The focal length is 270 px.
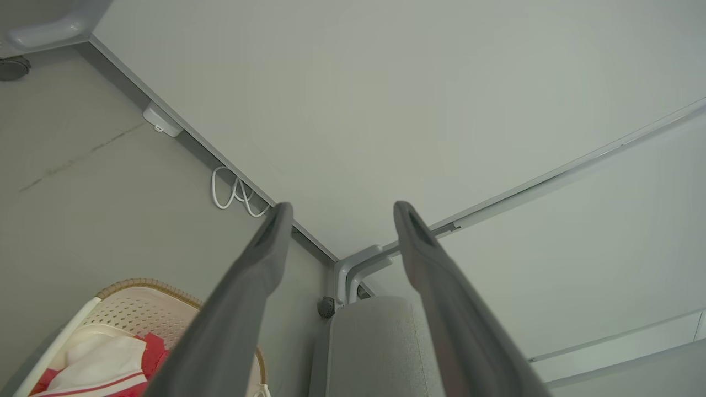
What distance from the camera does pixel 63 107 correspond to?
20.21 inches

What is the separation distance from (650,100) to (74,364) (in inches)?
49.40

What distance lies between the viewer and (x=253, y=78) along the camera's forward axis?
0.62m

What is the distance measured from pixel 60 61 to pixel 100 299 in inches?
23.03

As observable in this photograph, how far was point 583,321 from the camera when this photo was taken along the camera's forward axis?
119.7 centimetres

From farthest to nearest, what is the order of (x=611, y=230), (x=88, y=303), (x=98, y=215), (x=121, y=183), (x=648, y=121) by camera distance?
1. (x=611, y=230)
2. (x=648, y=121)
3. (x=121, y=183)
4. (x=98, y=215)
5. (x=88, y=303)

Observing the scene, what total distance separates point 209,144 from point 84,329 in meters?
0.48

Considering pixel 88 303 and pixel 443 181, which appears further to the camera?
pixel 443 181

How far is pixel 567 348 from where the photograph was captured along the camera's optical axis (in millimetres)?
1323

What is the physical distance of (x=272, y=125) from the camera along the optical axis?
2.257 ft

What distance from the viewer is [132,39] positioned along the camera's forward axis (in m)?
0.57

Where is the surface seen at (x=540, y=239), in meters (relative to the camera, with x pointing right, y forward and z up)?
(0.650, 0.910, -0.169)

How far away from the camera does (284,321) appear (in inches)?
29.36

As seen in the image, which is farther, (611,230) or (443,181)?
(611,230)

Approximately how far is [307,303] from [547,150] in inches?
33.12

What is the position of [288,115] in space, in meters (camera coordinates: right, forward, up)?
(-0.159, 0.672, 0.187)

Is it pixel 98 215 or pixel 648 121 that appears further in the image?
pixel 648 121

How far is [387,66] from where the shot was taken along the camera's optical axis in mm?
605

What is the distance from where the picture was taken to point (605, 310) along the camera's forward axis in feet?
3.75

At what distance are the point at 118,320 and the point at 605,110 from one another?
111.6 cm

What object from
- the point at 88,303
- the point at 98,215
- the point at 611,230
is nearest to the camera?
the point at 88,303

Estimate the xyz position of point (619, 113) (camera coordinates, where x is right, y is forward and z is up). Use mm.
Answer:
(683, 654, 197)

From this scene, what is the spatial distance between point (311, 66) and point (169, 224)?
48.3 centimetres
